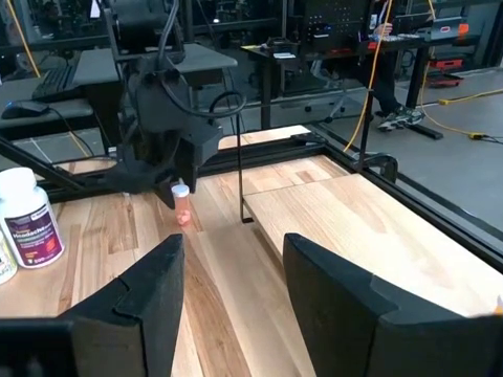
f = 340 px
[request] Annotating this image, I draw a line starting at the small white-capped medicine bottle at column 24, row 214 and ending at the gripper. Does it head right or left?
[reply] right
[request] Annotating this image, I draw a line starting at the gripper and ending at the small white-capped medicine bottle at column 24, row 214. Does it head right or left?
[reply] left
